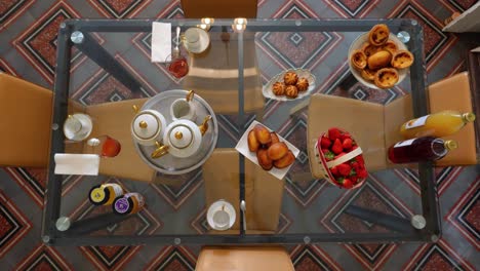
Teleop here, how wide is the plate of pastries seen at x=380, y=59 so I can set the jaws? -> 0.24 m
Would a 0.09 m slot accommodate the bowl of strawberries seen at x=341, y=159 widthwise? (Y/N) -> N
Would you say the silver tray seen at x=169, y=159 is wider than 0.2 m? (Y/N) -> Y
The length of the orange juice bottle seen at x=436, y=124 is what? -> 0.28 m
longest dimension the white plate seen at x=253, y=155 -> 0.22 m
